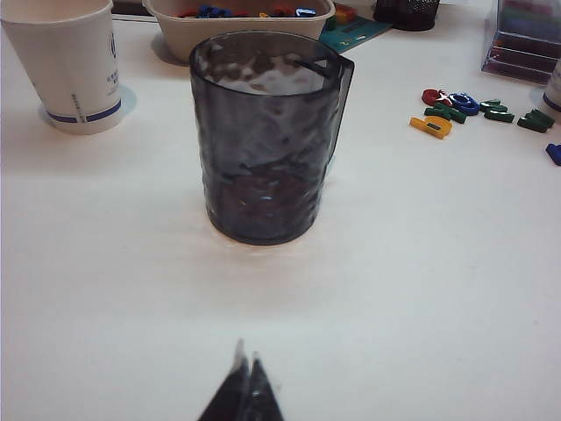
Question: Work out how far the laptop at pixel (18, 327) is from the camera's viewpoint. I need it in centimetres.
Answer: I can't see the laptop here.

Question: Where in the image can you see a paper cup?
Answer: (67, 66)

Question: What's the distance to the spot at (266, 216) from the camera position, in centimetres?
Answer: Roughly 21.9 cm.

Question: Guess how far the spot at (372, 251) is from the lens. I need it in centimetres.
Answer: 23.8 cm or so.

